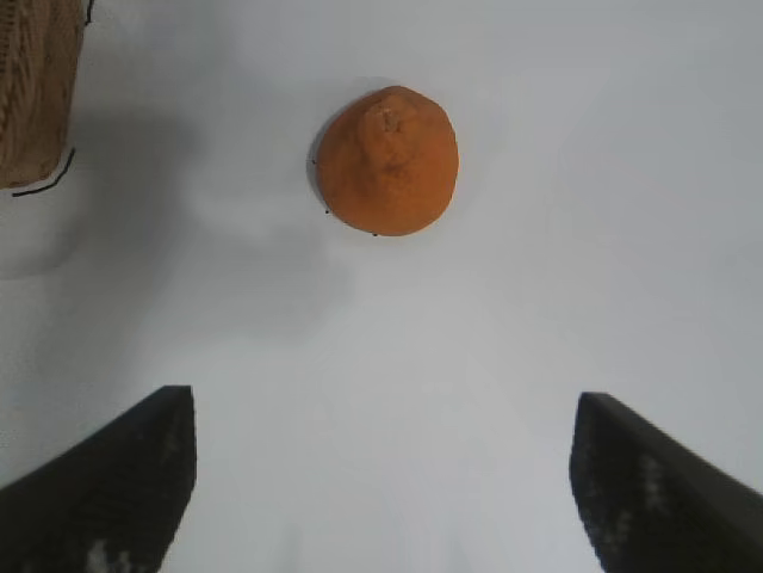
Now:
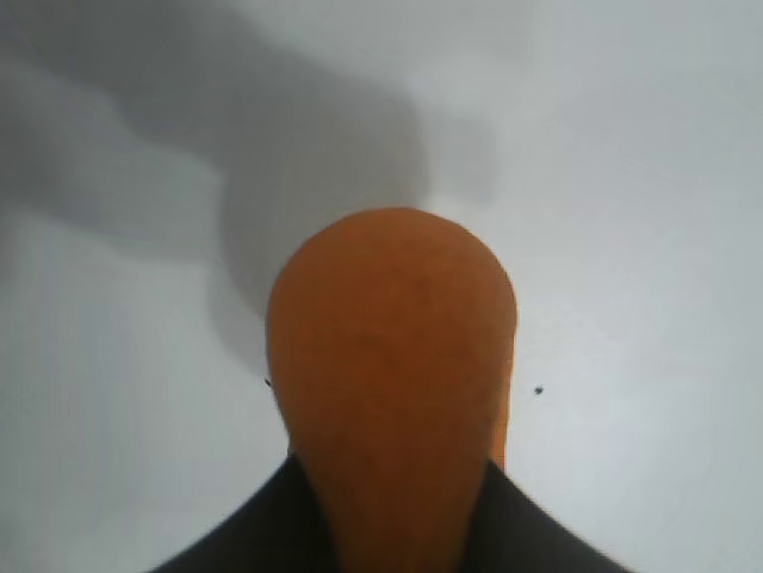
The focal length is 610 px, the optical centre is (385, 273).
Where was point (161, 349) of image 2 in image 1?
[264, 150]
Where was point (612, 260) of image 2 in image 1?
[489, 100]
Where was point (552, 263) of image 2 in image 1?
[460, 102]
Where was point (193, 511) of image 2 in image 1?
[271, 242]
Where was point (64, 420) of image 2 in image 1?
[210, 189]
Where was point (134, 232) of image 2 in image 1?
[259, 92]
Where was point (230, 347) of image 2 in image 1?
[299, 149]
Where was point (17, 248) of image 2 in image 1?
[203, 101]
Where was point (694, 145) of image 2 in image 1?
[520, 46]
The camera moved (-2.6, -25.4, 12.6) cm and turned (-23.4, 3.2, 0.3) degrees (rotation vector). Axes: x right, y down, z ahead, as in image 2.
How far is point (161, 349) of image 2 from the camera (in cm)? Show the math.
Match in image 1: (264, 150)
Lens distortion: small
Without the rotation = (264, 150) rotated by (23.4, -3.2, -0.3) degrees = (199, -155)
Shift in y = -155 - 349 = -504 px
Pixels from centre = -155 - 273 = -428 px
Depth = (focal length · move down - pixels from centre · move ahead) / shift = (610 · (-25.4) - (-428) · 12.6) / (-504) = (-15494 - (-5392.8)) / (-504) = -10101.2 / (-504) = 20.0 cm
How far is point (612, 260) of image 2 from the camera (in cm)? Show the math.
Match in image 1: (489, 100)
Lens distortion: small
Without the rotation = (489, 100) rotated by (23.4, -3.2, -0.3) degrees = (473, -222)
Shift in y = -222 - 260 = -482 px
Pixels from centre = -222 - 273 = -495 px
Depth = (focal length · move down - pixels from centre · move ahead) / shift = (610 · (-25.4) - (-495) · 12.6) / (-482) = (-15494 - (-6237)) / (-482) = -9257 / (-482) = 19.2 cm
